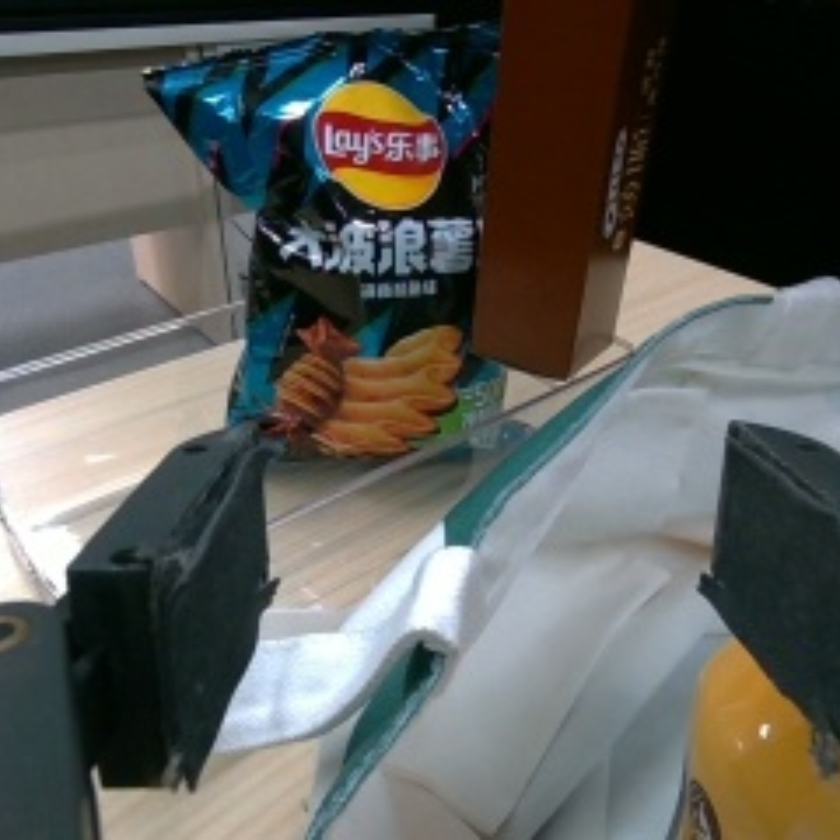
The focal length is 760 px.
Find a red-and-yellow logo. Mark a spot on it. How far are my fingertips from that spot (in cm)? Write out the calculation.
Where the fingertips would meet: pixel (503, 462), depth ~ 11.2 cm
Red-and-yellow logo: pixel (379, 141), depth ~ 31.0 cm
Ahead = object depth - fingertip depth = 31.0 - 11.2 = 19.8 cm
Right of the fingertips ~ -3.2 cm
Down from the fingertips ~ -11.9 cm
Distance = sqrt(ahead**2 + right**2 + down**2) = sqrt(19.8**2 + (-3.2)**2 + (-11.9)**2) = 23.3 cm
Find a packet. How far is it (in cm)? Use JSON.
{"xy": [334, 124], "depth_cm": 30.2}
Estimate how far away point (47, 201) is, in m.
1.410
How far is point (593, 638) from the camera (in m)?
0.282
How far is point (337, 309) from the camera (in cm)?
31.5
